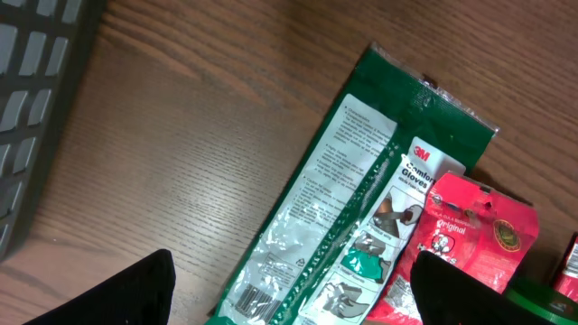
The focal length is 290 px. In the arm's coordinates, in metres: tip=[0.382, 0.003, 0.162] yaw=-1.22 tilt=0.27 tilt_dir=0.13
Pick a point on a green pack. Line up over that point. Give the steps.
Green pack: pixel (398, 135)
Where the gripper would land: (276, 163)
Gap right in the picture ≈ 0.106 m
Gap up in the picture ≈ 0.027 m
Picture right, in the arm's axes = (cos(yaw), sin(yaw)) = (cos(-1.22), sin(-1.22)) = (0.344, -0.939)
Picture up, in the arm's axes = (-sin(yaw), cos(yaw)) = (0.939, 0.344)
Move = gap right × picture right + gap up × picture up = 0.106 × (0.344, -0.939) + 0.027 × (0.939, 0.344) = (0.062, -0.090) m
Target = tip + move = (0.382, 0.003) + (0.062, -0.090) = (0.444, -0.087) m
Length of the move = √(0.062² + (-0.090)²) = 0.109 m
Lined up already (within 0.02 m)? 0.109 ≥ 0.02, so no
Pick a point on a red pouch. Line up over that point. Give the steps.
Red pouch: pixel (476, 228)
Where the gripper would land: (276, 163)
Gap right in the picture ≈ 0.171 m
Gap up in the picture ≈ -0.051 m
Picture right, in the arm's axes = (cos(yaw), sin(yaw)) = (cos(-1.22), sin(-1.22)) = (0.344, -0.939)
Picture up, in the arm's axes = (-sin(yaw), cos(yaw)) = (0.939, 0.344)
Move = gap right × picture right + gap up × picture up = 0.171 × (0.344, -0.939) + (-0.051) × (0.939, 0.344) = (0.011, -0.178) m
Target = tip + move = (0.382, 0.003) + (0.011, -0.178) = (0.393, -0.175) m
Length of the move = √(0.011² + (-0.178)²) = 0.178 m
Lined up already (within 0.02 m)? 0.178 ≥ 0.02, so no
